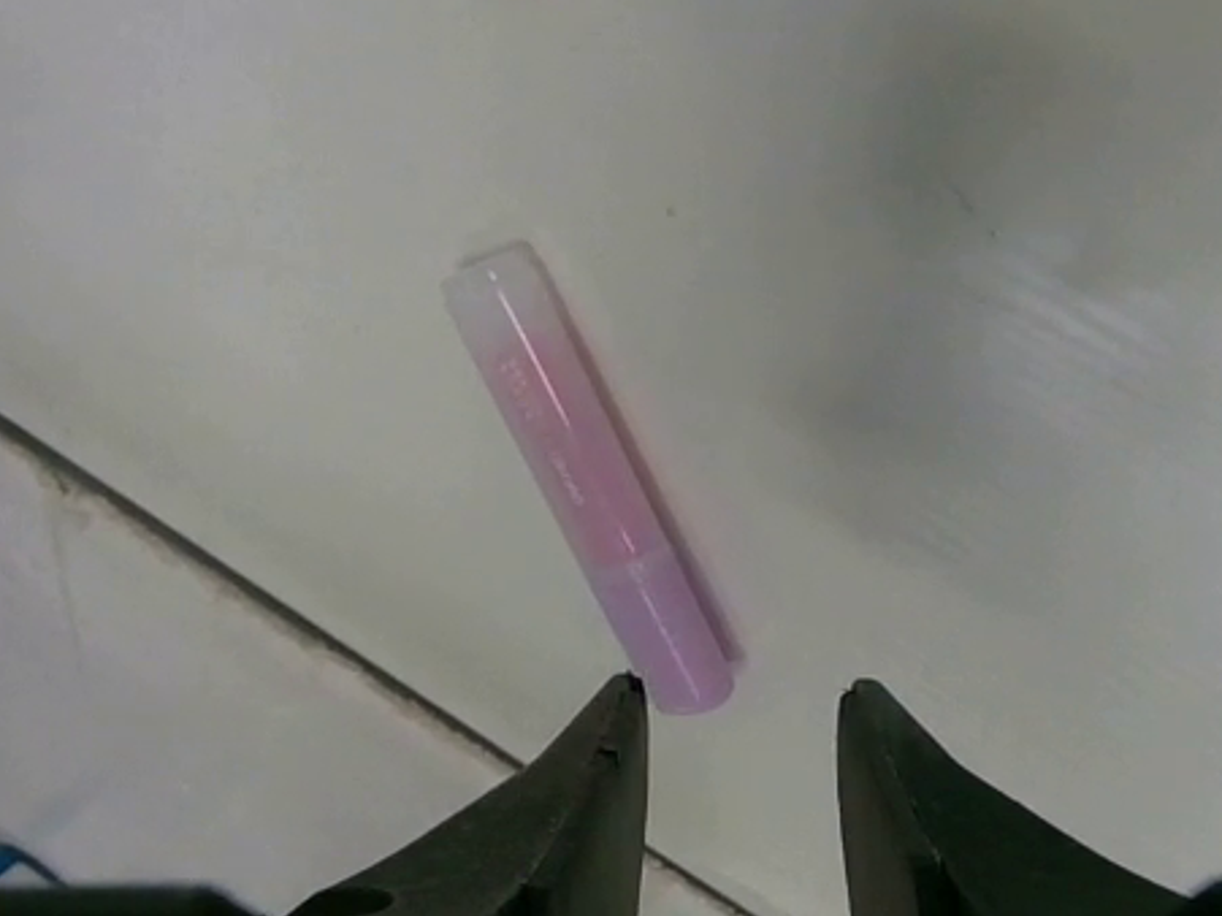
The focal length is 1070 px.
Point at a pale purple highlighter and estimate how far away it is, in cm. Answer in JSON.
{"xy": [505, 302], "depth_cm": 22.5}
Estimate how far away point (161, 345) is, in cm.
29.4
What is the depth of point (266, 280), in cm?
26.1
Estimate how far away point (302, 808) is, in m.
0.41
